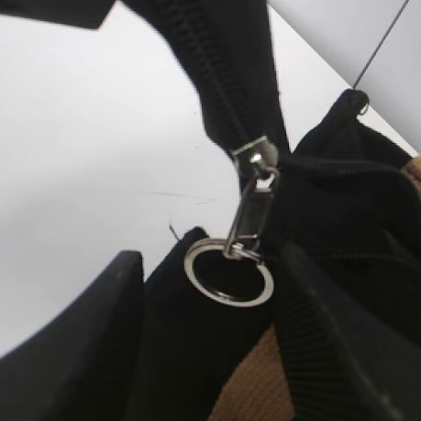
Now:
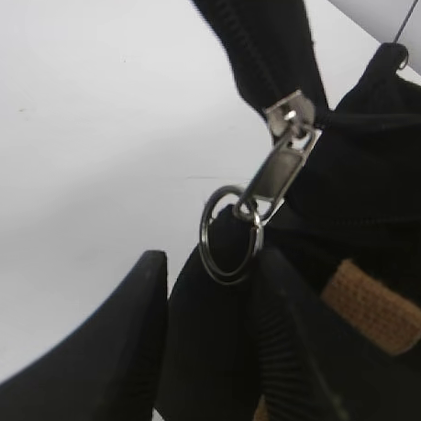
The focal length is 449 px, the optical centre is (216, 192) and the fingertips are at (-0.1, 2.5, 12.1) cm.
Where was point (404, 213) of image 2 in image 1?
[357, 249]
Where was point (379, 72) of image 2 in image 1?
[340, 116]
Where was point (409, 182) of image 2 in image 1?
[364, 220]
